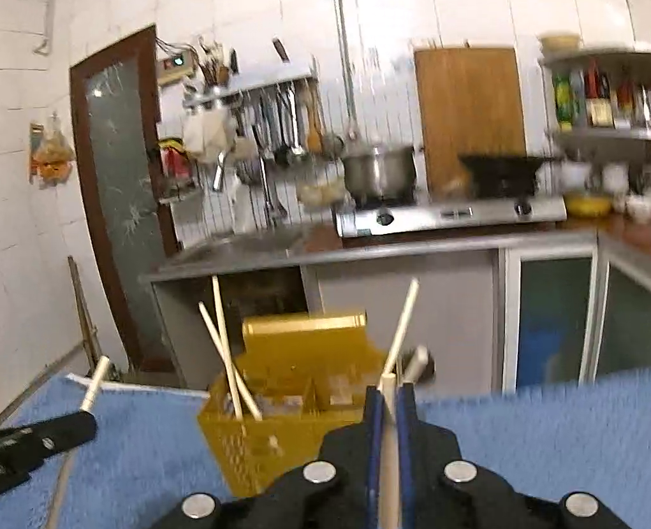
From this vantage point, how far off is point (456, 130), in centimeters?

145.8cm

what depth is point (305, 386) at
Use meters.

0.327m

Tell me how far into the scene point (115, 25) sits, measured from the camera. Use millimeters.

1613mm

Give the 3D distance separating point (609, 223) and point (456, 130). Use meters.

0.712m

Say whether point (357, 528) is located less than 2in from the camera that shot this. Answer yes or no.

No

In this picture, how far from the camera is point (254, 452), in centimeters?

26.8cm

